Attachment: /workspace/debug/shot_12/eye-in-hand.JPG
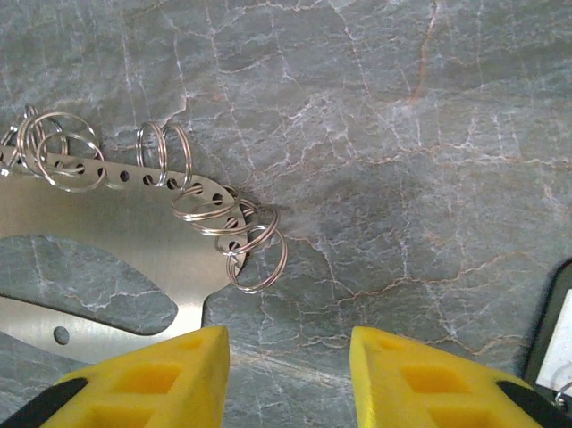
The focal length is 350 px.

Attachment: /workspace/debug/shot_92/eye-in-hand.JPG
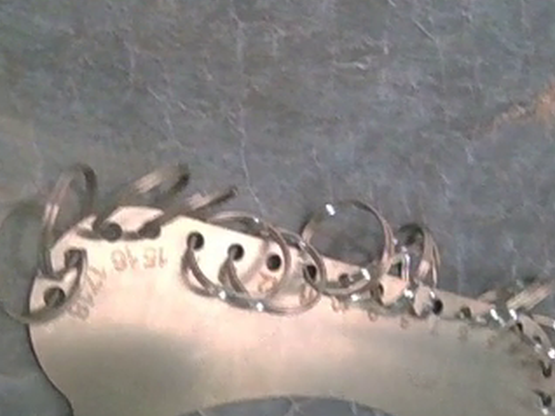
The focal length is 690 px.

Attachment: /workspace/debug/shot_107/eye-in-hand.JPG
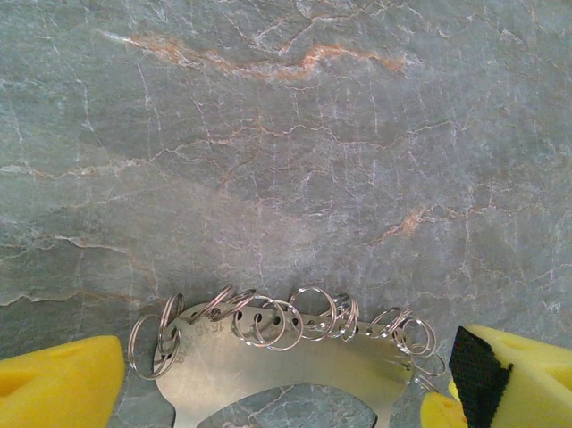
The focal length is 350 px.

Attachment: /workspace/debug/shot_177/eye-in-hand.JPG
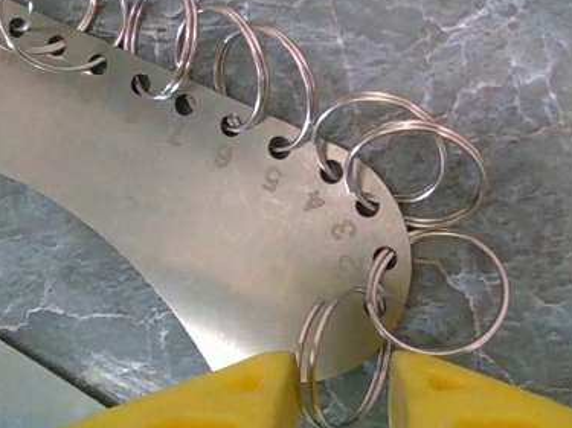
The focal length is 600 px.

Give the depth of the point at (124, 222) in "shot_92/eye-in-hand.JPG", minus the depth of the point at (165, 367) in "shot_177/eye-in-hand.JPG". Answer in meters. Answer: 0.025 m
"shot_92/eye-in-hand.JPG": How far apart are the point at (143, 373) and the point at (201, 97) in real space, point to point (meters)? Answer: about 0.063 m
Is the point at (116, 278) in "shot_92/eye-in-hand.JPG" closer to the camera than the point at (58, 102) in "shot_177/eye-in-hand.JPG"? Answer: no
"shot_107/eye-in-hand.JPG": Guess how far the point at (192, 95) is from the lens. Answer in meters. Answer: about 0.150 m
